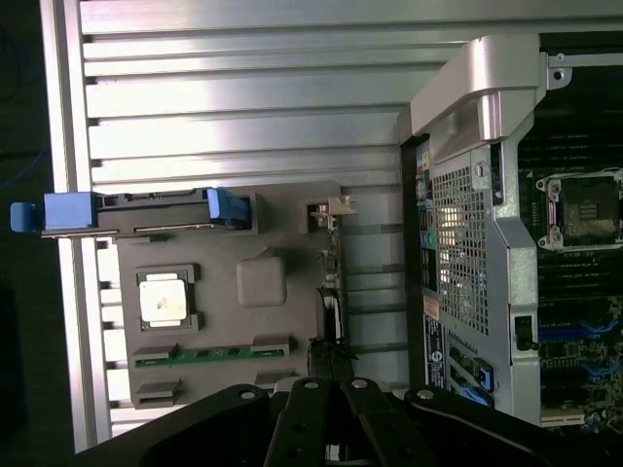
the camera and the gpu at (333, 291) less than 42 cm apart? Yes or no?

yes

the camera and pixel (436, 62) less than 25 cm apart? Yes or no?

no

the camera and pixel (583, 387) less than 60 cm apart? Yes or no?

yes

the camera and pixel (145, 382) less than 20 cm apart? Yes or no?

no

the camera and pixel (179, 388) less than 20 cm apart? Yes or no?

no

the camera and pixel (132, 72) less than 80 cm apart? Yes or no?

yes

